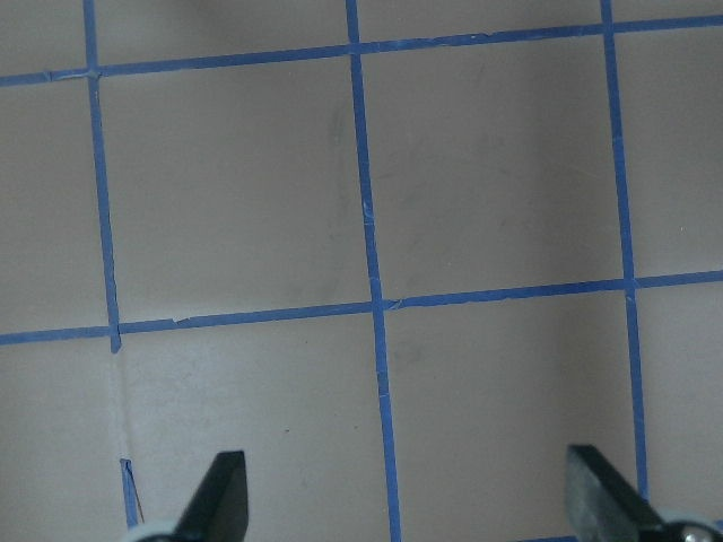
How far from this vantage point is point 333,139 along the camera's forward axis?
19.20 inches

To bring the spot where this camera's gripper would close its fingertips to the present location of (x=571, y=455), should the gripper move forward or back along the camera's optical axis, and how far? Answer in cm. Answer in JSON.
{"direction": "back", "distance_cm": 1.8}

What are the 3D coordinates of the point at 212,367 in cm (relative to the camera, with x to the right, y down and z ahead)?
(-14.1, 9.0, 49.2)

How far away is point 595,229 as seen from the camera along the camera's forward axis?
493 millimetres

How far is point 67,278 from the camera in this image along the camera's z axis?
1.601ft

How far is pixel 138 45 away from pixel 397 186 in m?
0.272

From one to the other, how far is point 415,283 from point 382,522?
0.228 meters

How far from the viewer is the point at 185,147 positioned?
0.486m

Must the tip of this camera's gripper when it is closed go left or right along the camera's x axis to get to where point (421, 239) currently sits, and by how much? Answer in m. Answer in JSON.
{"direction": "right", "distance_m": 0.043}

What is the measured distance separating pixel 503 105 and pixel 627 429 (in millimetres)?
328

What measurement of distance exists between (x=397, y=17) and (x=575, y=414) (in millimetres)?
408

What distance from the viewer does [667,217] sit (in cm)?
49.3

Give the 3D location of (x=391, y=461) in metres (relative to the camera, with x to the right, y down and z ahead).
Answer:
(0.026, 0.180, 0.496)

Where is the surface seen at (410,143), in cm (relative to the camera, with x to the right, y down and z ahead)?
(4.3, -11.8, 48.9)

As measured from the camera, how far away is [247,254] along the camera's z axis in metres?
0.490

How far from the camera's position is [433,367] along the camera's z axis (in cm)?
49.4

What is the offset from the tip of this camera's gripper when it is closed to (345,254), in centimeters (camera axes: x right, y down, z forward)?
(-2.9, -7.3, 33.1)

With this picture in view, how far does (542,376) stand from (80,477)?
0.445 meters

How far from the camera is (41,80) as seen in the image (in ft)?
1.587

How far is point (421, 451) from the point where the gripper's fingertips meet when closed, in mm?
357

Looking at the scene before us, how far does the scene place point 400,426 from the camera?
1.625ft

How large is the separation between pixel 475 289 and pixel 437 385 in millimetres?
97
